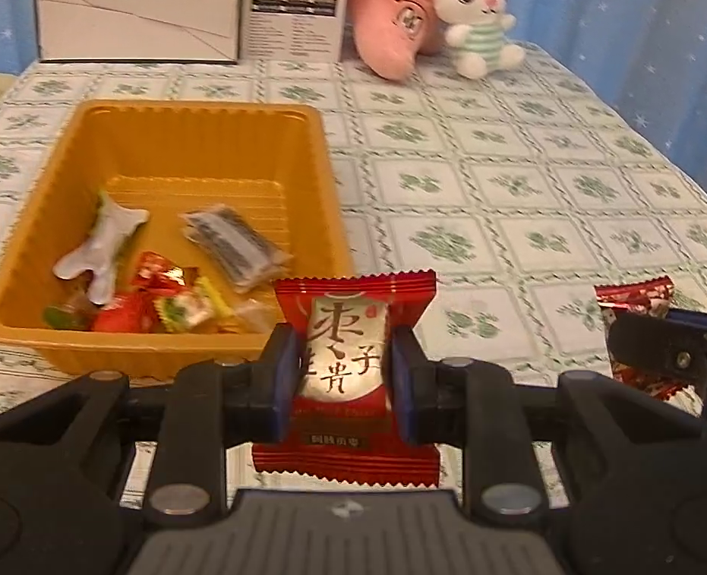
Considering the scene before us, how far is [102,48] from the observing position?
2.034 feet

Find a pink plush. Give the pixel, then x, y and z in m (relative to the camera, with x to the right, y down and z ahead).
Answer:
(396,12), at (0.057, -0.354, 0.673)

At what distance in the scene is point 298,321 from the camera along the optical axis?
0.515 ft

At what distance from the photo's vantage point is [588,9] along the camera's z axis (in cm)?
89.2

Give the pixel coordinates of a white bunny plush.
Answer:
(475, 8)

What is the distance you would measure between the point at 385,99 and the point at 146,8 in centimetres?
31.8

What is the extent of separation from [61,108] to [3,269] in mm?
331

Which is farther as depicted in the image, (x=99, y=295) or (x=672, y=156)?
(x=672, y=156)

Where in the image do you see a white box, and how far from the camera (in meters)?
(137, 12), 0.599 meters

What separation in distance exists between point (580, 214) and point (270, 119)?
1.009ft

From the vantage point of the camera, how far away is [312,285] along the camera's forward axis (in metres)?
0.166

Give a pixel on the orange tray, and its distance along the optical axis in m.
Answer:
[202,115], 0.454 m

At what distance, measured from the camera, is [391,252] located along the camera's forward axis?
44.6 cm

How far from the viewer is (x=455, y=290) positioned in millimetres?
423

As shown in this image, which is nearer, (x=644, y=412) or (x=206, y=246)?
(x=644, y=412)

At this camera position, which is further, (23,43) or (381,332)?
(23,43)

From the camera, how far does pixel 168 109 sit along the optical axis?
0.446m

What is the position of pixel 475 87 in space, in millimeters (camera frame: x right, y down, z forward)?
(164, -261, 705)

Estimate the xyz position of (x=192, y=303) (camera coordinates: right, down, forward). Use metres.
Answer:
(-0.103, 0.012, 0.357)

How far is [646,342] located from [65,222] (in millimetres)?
367

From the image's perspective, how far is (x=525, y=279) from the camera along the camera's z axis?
441 millimetres
